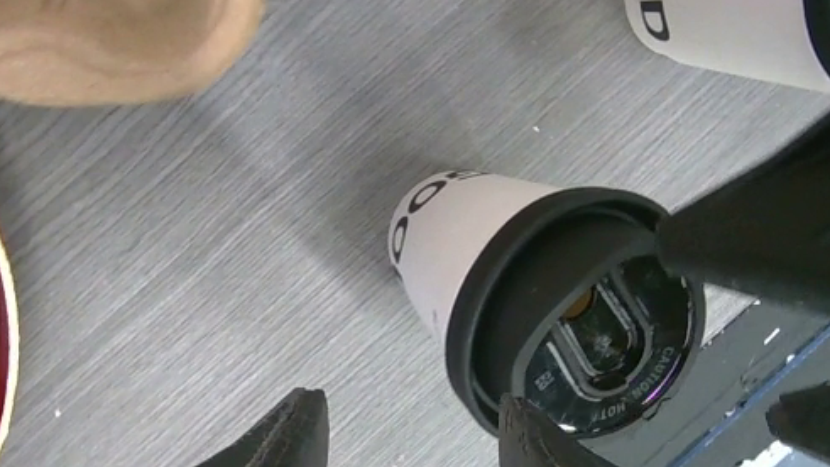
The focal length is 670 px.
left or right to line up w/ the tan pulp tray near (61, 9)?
Left
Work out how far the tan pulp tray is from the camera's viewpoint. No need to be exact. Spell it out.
Eighteen centimetres
